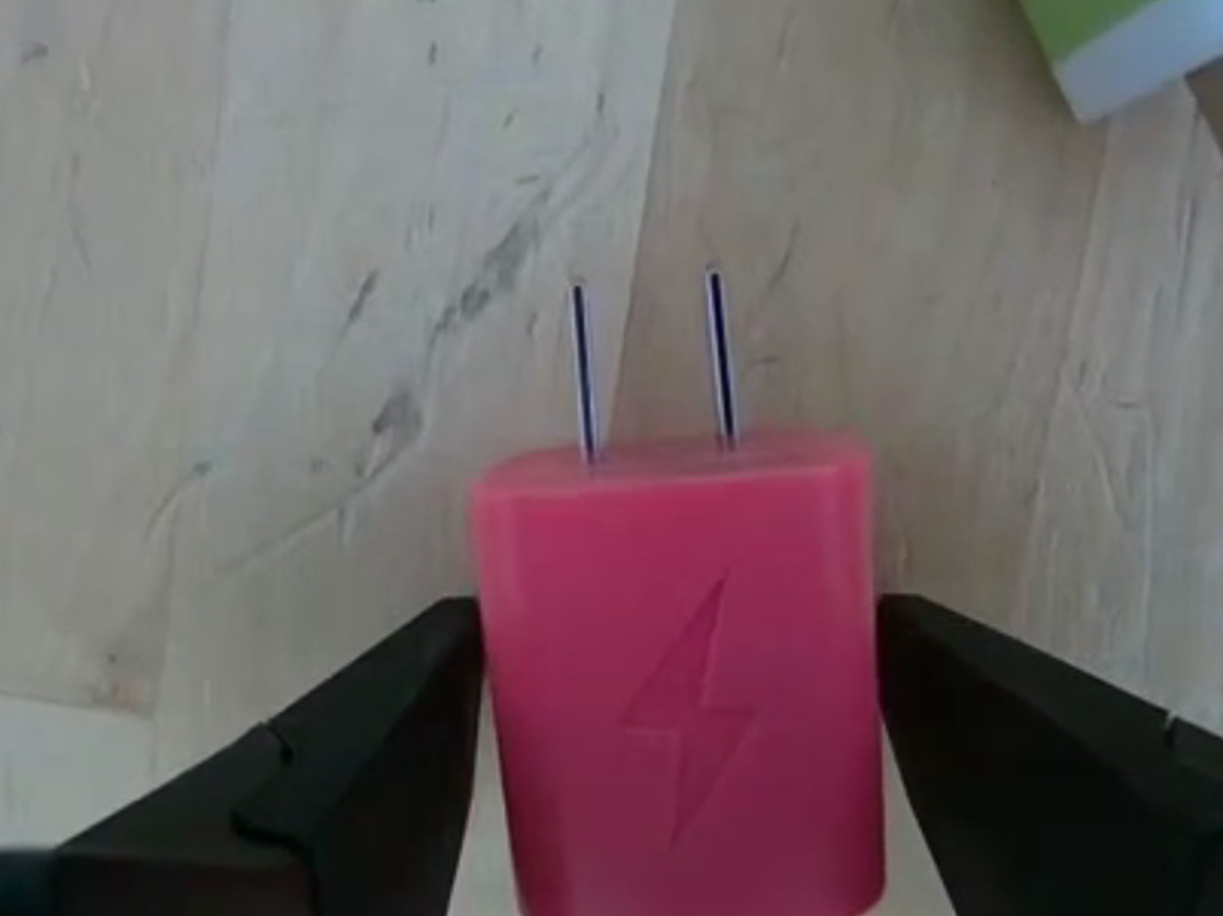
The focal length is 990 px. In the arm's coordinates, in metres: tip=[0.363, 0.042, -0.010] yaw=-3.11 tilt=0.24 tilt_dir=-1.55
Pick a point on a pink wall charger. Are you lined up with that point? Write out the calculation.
Pink wall charger: pixel (682, 698)
Spot straight below the gripper: (677, 629)
Gap right in the picture ≈ -0.001 m
Gap up in the picture ≈ 0.000 m
Picture right, in the arm's axes = (cos(yaw), sin(yaw)) = (cos(-3.11), sin(-3.11)) = (-1.000, -0.032)
Picture up, in the arm's axes = (-sin(yaw), cos(yaw)) = (0.032, -1.000)
Move = gap right × picture right + gap up × picture up = -0.001 × (-1.000, -0.032) + 0.000 × (0.032, -1.000) = (0.001, 0.000) m
Goal = tip + move = (0.363, 0.042) + (0.001, 0.000) = (0.364, 0.042) m
Distance to move = √(0.001² + 0.000²) = 0.001 m
Lined up (within 0.02 m)? 0.001 < 0.02, so yes
